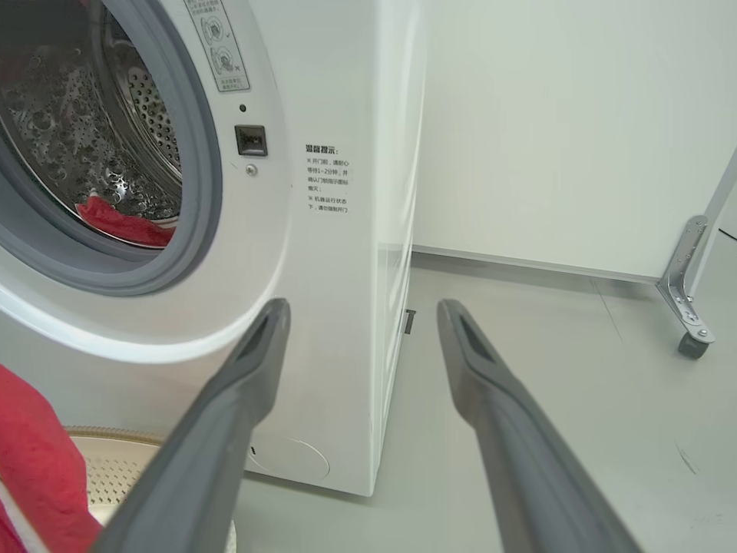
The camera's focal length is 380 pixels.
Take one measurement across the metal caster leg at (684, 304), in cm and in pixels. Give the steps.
Physical span ~ 23.1 cm
Edge pixels: (681, 237), (688, 356)
Span in pixels = sqrt((688 - 681)**2 + (356 - 237)**2) = 119 px
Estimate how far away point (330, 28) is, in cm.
19.7
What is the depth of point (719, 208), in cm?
66.5
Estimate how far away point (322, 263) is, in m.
0.280
